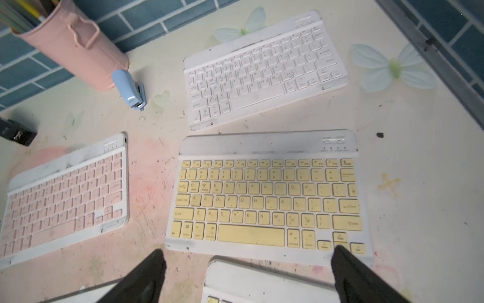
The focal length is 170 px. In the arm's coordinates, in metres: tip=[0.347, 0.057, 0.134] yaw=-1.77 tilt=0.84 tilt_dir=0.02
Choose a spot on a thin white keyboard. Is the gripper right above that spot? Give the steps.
Thin white keyboard: pixel (68, 200)
Going straight down, the gripper lands at: (268, 238)
Error right in the image ≈ -0.334 m
Error up in the image ≈ 0.045 m
Image right, in the arm's axes = (cos(yaw), sin(yaw)) = (cos(-1.77), sin(-1.77)) = (-0.198, -0.980)
Image up, in the arm's axes = (-sin(yaw), cos(yaw)) = (0.980, -0.198)
Move = error right × image right + error up × image up = -0.334 × (-0.198, -0.980) + 0.045 × (0.980, -0.198) = (0.110, 0.318) m
Goal = tip + move = (0.347, 0.057) + (0.110, 0.318) = (0.457, 0.375) m
Length of the move = √(0.110² + 0.318²) = 0.336 m
Lined up (within 0.02 m)? 0.336 ≥ 0.02, so no
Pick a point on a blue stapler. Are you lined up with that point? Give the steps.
Blue stapler: pixel (131, 91)
Going straight down, the gripper lands at: (268, 238)
Error right in the image ≈ -0.221 m
Error up in the image ≈ 0.210 m
Image right, in the arm's axes = (cos(yaw), sin(yaw)) = (cos(-1.77), sin(-1.77)) = (-0.198, -0.980)
Image up, in the arm's axes = (-sin(yaw), cos(yaw)) = (0.980, -0.198)
Move = error right × image right + error up × image up = -0.221 × (-0.198, -0.980) + 0.210 × (0.980, -0.198) = (0.250, 0.175) m
Goal = tip + move = (0.347, 0.057) + (0.250, 0.175) = (0.597, 0.232) m
Length of the move = √(0.250² + 0.175²) = 0.305 m
Lined up (within 0.02 m)? 0.305 ≥ 0.02, so no
